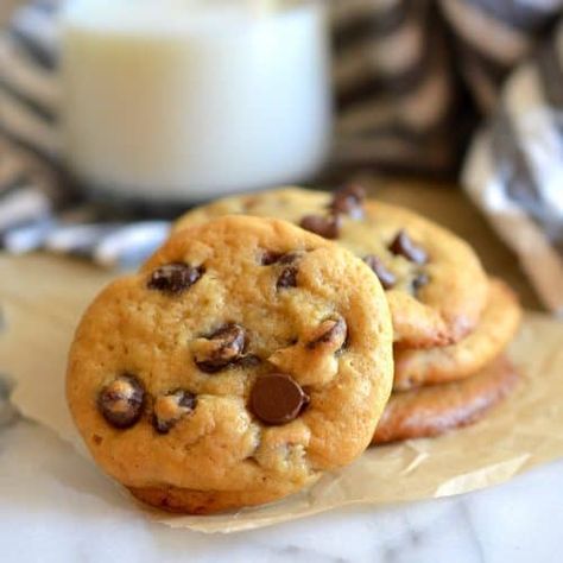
How far back from the lens is the chocolate chip cookie at pixel x=233, y=366 (centimeters)? Just the number.
30
I'd like the distance from the camera to the chocolate chip at pixel x=277, y=398. Give it in centimeters. Just the number.
30
If you stretched a string from the chocolate chip at pixel x=277, y=398 straight to pixel x=143, y=378, how long would it be (centimeters)? Just the number.
3
From where this photo was taken, how far away is pixel x=151, y=410 (centimeters)? Just the number.
30
